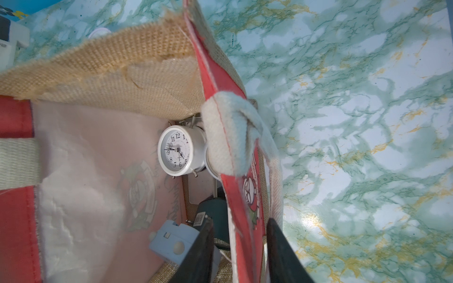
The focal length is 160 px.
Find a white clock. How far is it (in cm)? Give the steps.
Position in the image: (181, 140)
Endpoints: (180, 175), (182, 126)
Span in the image = √((182 - 180)² + (175 - 126)²) = 49 px
Real span ≈ 7.7 cm
Depth = focal length · real span / span in the image = 160 · 7.7 / 49 = 25.1 cm
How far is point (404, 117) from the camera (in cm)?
26.0
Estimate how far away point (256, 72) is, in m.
0.305
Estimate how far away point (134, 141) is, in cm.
23.9
